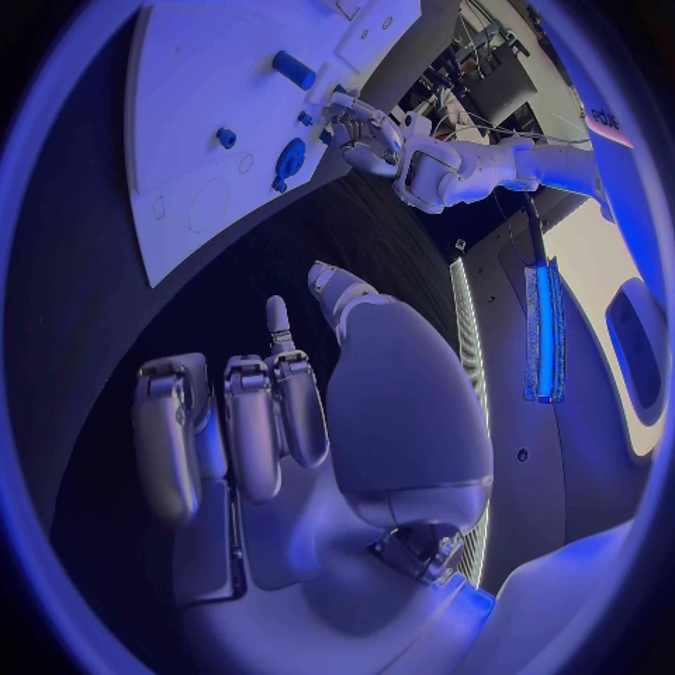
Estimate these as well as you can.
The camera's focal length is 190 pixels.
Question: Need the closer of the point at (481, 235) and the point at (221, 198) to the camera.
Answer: It looks like the point at (221, 198) is nearer.

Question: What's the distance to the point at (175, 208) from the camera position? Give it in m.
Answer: Depth: 0.133 meters.

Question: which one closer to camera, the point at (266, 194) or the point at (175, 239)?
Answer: the point at (175, 239)

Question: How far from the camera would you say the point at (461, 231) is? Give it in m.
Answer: Looks like 2.145 meters.

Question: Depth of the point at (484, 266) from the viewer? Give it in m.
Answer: Its depth is about 1.898 meters.

